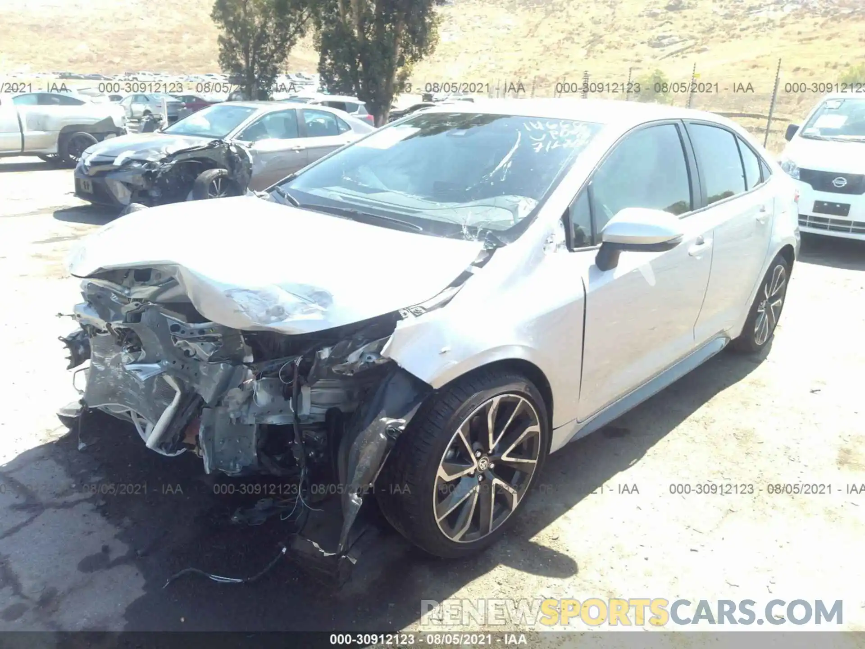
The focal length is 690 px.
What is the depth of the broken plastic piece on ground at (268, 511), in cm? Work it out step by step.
Endpoints: (230, 518), (297, 504)
Physical span ≈ 28.8 cm
Span in the image = √((297 − 230)² + (518 − 504)²) = 68 px
Depth = focal length × physical span ÷ span in the image = 690 × 28.8 ÷ 68 = 292.2 cm
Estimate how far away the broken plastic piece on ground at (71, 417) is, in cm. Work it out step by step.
Endpoints: (72, 401), (72, 430)
Physical span ≈ 15.2 cm
Span in the image = 430 − 401 = 29 px
Depth = focal length × physical span ÷ span in the image = 690 × 15.2 ÷ 29 = 361.7 cm
